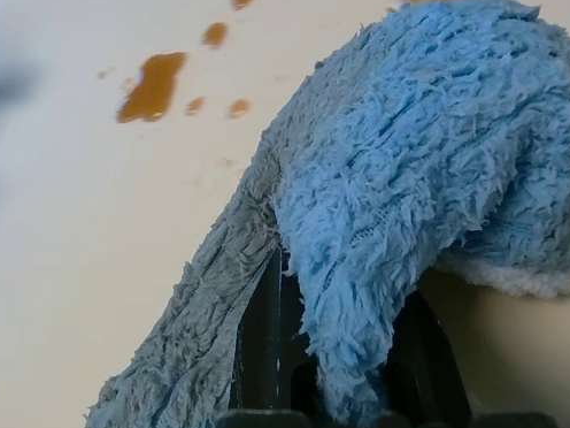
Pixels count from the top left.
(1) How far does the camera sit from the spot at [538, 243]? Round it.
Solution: The z-distance from the camera to the spot at [538, 243] is 10 centimeters.
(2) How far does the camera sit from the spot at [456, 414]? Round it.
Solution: The z-distance from the camera to the spot at [456, 414] is 7 centimeters.
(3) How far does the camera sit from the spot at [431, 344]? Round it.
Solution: The z-distance from the camera to the spot at [431, 344] is 8 centimeters.
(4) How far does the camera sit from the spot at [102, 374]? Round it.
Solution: The z-distance from the camera to the spot at [102, 374] is 16 centimeters.
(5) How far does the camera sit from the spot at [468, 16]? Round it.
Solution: The z-distance from the camera to the spot at [468, 16] is 9 centimeters.
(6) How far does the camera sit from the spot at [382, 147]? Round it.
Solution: The z-distance from the camera to the spot at [382, 147] is 9 centimeters.
